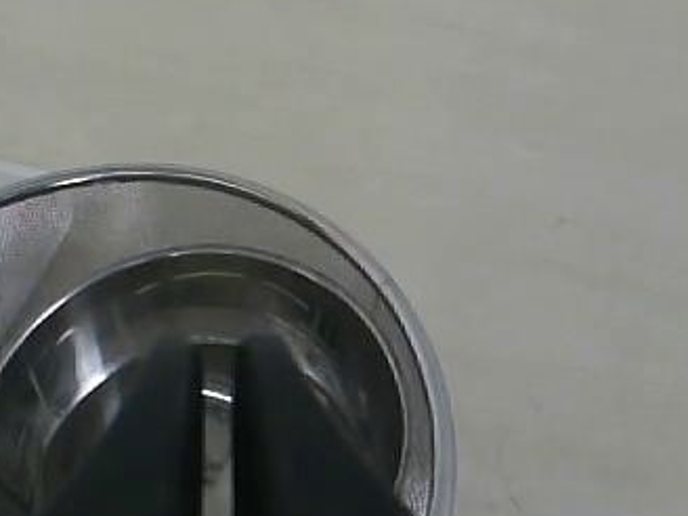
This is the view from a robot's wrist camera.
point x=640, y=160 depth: 51.1 centimeters
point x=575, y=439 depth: 41.1 centimeters
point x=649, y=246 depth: 47.5 centimeters
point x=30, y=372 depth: 35.1 centimeters
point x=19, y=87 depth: 54.6 centimeters
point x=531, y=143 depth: 52.0 centimeters
